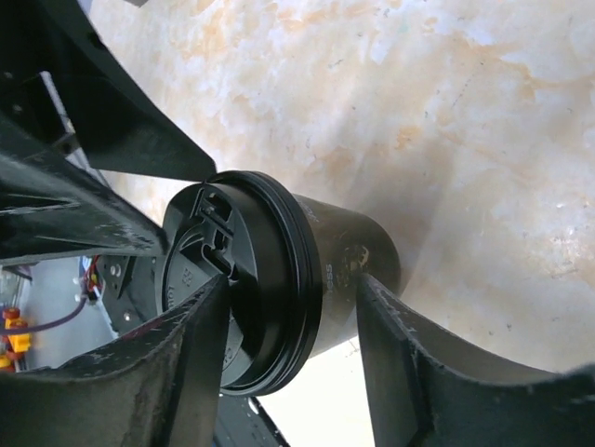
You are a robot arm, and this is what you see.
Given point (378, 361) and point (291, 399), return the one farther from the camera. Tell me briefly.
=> Point (291, 399) is more distant.
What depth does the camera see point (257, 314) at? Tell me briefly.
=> It's about 13.4 cm away.
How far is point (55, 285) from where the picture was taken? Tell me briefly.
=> The depth is 64.3 cm.
